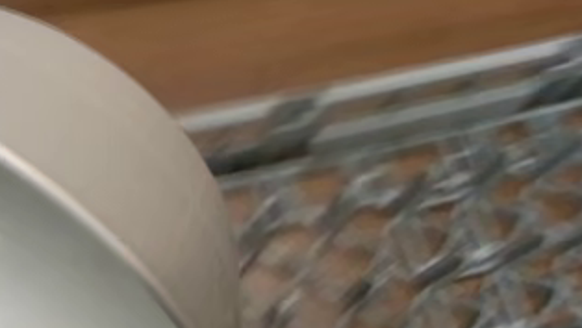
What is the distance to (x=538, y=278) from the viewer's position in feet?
1.351

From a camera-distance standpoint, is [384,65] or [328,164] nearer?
[328,164]

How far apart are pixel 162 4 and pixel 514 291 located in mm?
339

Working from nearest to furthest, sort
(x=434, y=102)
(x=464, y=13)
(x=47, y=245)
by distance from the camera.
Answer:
(x=47, y=245) → (x=434, y=102) → (x=464, y=13)

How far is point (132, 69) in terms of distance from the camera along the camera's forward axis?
0.464m

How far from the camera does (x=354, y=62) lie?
487 mm

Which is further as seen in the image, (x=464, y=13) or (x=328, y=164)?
(x=464, y=13)

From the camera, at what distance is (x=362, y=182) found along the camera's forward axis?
428 mm

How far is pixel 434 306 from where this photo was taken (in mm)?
402

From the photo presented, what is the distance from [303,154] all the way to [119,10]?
0.203m

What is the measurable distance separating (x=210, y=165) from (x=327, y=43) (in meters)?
0.163

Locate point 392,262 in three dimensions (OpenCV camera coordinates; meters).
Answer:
(0.066, 0.065, 0.411)

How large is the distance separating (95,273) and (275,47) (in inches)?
14.97

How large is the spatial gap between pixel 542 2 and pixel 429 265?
267mm

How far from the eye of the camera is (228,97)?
18.26 inches

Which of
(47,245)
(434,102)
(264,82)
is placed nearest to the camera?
(47,245)

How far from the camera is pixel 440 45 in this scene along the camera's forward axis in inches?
19.77

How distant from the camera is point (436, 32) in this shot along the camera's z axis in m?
0.507

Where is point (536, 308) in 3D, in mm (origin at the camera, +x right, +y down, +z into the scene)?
(157, 93, 404)

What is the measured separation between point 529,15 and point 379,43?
13.5 cm

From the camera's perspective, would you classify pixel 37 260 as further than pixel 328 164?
No

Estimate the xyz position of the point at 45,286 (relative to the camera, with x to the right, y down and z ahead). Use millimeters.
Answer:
(-54, 27, 128)

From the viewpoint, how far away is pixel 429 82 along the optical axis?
371mm
